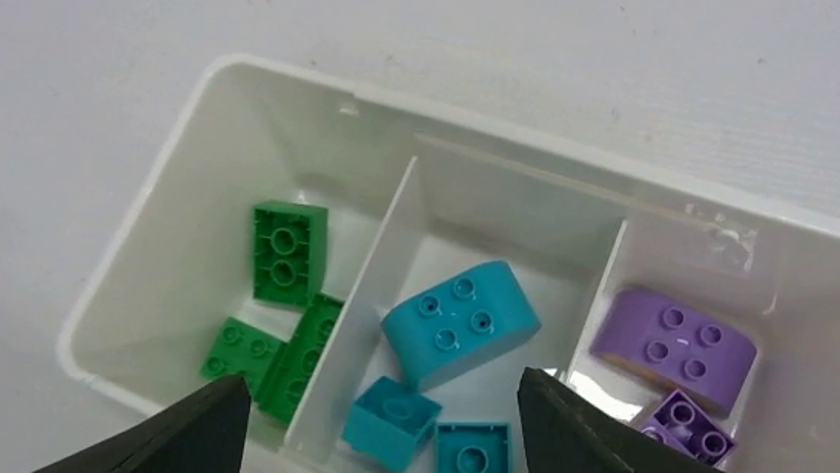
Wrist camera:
Prompt: Suppose the robot is aiming for the purple brick at (x=654, y=337) but is positioned above the green brick at (x=289, y=229) by mistake. To fix this, should it move left or right? Answer in JSON.
Response: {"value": "right"}

Prompt: After a horizontal flip of the image, would the small teal brick at (x=392, y=418) sit on the left side of the purple brick at (x=654, y=337)? Answer in JSON.
Response: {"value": "no"}

Prompt: If the camera had to dodge the green brick at (x=289, y=229), which way should it dodge, right or left? Answer in JSON.
Response: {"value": "right"}

